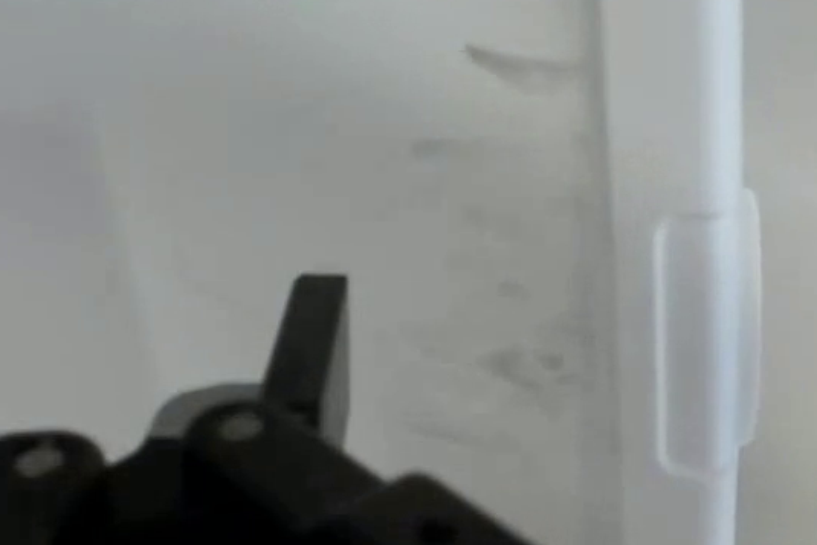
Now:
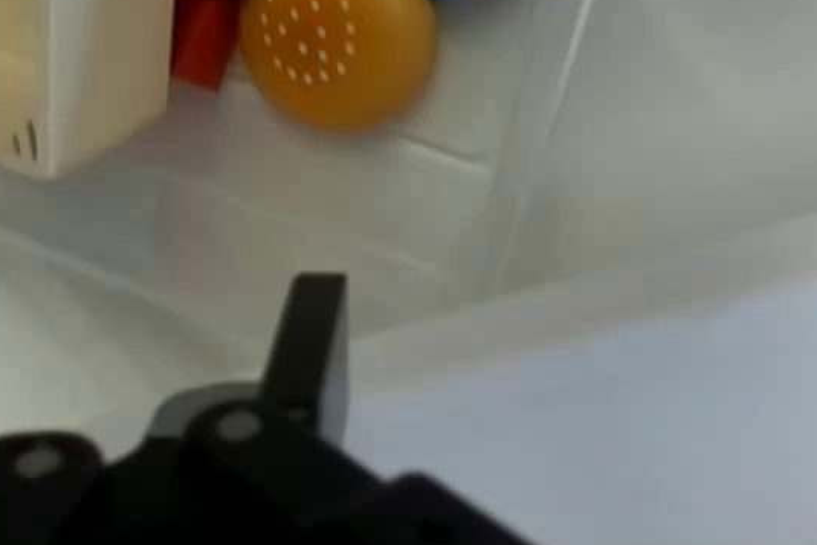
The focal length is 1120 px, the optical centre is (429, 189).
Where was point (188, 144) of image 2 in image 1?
hidden
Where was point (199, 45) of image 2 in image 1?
hidden
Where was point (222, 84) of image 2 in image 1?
hidden
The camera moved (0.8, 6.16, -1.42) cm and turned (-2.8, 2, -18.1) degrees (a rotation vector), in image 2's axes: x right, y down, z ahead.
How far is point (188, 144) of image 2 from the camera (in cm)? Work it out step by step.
In image 1: hidden, so can't triangulate
Estimated depth ≈ 42.5 cm
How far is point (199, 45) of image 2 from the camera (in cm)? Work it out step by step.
In image 1: hidden, so can't triangulate
Estimated depth ≈ 39.0 cm
